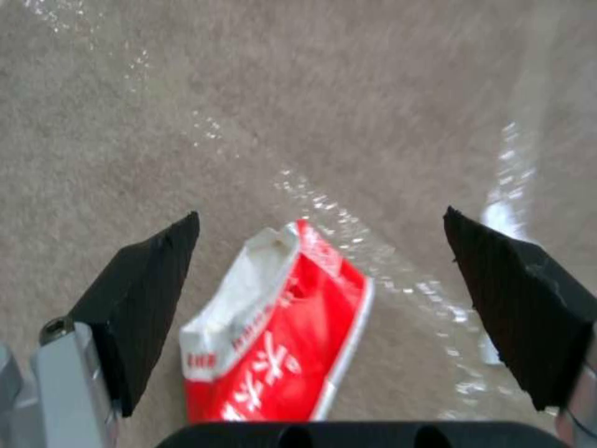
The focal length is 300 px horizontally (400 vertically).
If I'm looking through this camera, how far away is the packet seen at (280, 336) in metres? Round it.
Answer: The depth of the packet seen at (280, 336) is 0.19 meters.
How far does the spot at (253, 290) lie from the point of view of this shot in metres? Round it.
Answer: From where the picture was taken, the spot at (253, 290) is about 0.21 meters away.
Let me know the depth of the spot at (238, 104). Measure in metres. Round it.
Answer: The spot at (238, 104) is at a depth of 0.29 meters.
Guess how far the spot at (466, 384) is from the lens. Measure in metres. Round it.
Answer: The distance from the camera to the spot at (466, 384) is 0.24 meters.
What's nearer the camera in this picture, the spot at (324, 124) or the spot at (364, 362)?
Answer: Of the spot at (324, 124) and the spot at (364, 362), the lower depth value goes to the spot at (364, 362).
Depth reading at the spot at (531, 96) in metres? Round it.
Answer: The estimated depth of the spot at (531, 96) from the camera is 0.38 meters.
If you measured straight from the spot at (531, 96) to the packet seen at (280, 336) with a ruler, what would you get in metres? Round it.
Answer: The distance from the spot at (531, 96) to the packet seen at (280, 336) is 0.39 meters.
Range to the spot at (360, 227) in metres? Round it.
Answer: From the lens, the spot at (360, 227) is about 0.27 meters away.
